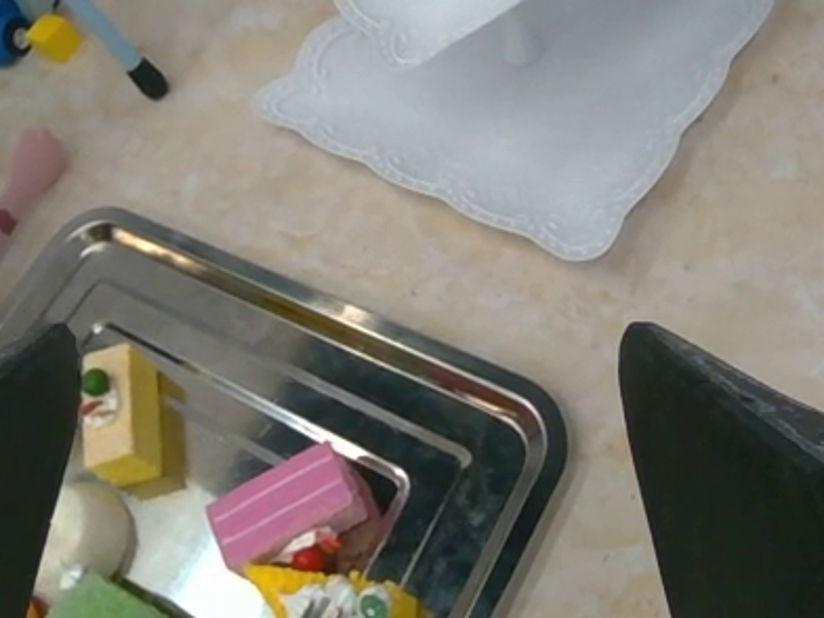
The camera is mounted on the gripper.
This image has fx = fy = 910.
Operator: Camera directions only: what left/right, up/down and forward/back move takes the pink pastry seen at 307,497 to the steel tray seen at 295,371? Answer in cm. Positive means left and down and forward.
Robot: [+1.2, -4.5, +7.0]
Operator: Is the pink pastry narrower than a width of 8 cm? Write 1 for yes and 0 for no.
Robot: 1
